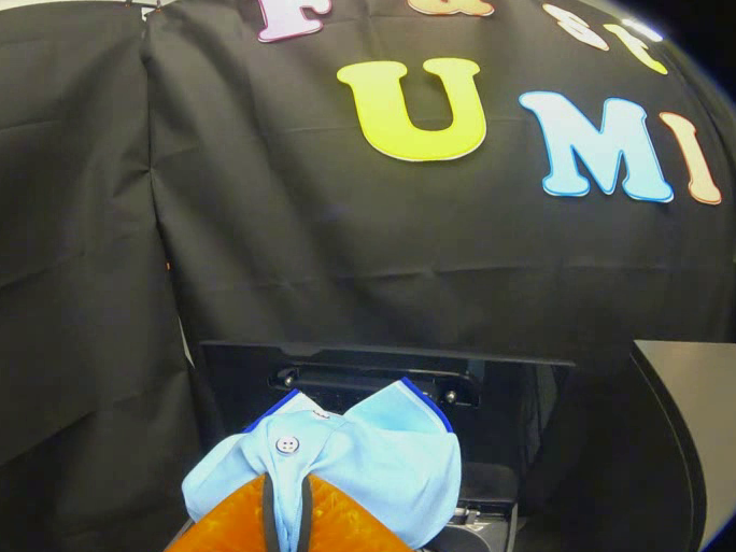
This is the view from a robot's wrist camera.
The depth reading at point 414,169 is 755 mm.
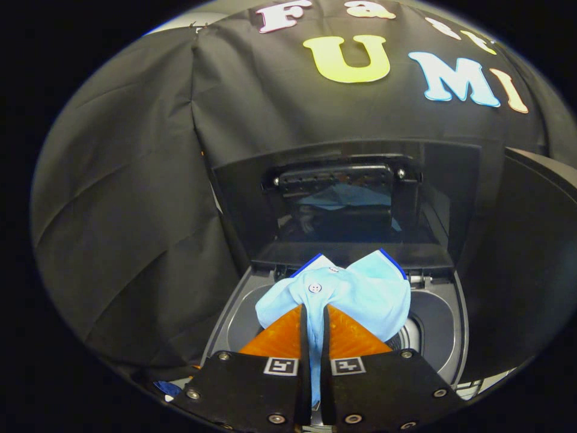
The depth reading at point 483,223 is 547 mm.
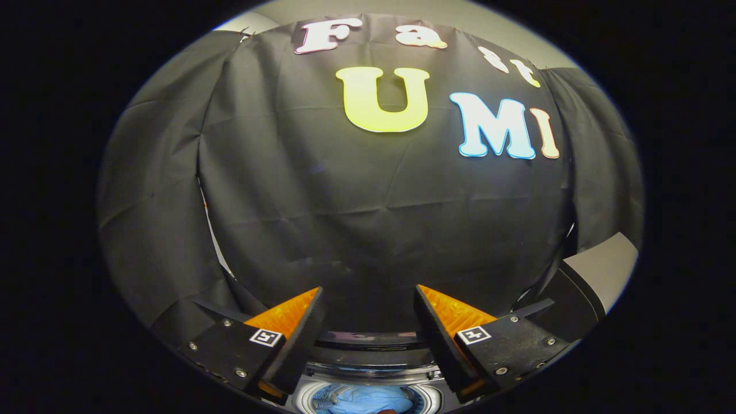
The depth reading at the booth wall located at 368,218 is 616 mm.
